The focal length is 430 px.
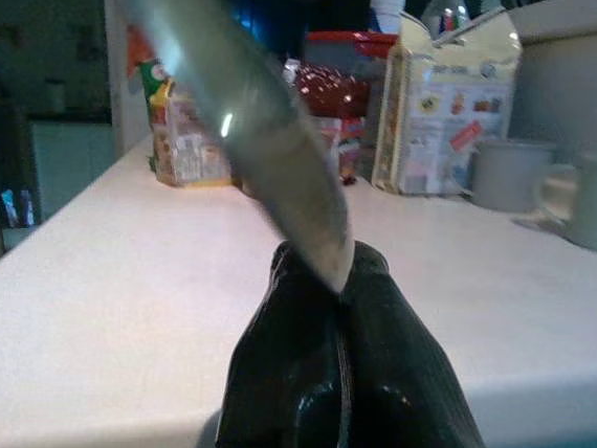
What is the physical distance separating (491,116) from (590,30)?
0.13m

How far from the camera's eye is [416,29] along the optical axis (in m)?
0.55

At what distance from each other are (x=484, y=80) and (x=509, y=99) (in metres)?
0.05

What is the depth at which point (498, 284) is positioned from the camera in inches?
12.13

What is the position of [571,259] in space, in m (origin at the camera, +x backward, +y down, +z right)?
(-0.368, 0.030, 0.235)

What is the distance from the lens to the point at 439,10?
0.59 m

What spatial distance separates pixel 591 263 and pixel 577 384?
195mm

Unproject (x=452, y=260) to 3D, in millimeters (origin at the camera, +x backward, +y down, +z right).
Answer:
(-351, 30, 127)

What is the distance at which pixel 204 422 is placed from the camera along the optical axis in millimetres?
164

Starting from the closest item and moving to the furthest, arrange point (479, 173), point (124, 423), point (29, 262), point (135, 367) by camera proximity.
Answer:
point (124, 423) → point (135, 367) → point (29, 262) → point (479, 173)

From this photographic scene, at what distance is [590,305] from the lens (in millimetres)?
283

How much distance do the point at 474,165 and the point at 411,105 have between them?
0.388ft

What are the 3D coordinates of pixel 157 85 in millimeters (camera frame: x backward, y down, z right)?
(-585, -193, -196)

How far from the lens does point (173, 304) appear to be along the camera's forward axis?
25.5 centimetres

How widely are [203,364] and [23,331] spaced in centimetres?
10.0

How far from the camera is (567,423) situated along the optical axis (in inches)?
7.95

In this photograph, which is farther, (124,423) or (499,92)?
(499,92)

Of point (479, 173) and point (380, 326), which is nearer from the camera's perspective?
point (380, 326)

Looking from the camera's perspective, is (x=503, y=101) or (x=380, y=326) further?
(x=503, y=101)

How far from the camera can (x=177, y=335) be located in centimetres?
22.2

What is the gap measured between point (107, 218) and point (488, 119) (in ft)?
1.54

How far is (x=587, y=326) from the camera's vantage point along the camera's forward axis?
256 mm

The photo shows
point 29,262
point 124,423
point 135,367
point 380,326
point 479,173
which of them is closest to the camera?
point 380,326
